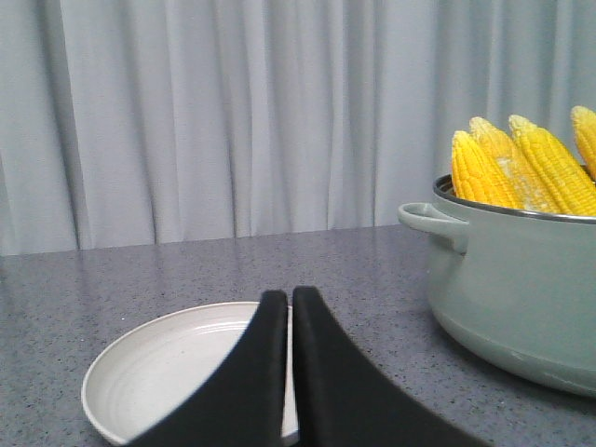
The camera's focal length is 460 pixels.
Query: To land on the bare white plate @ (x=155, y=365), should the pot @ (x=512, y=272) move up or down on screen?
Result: down
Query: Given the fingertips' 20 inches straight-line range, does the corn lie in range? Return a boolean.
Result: true
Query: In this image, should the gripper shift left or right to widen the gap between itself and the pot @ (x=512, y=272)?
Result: left
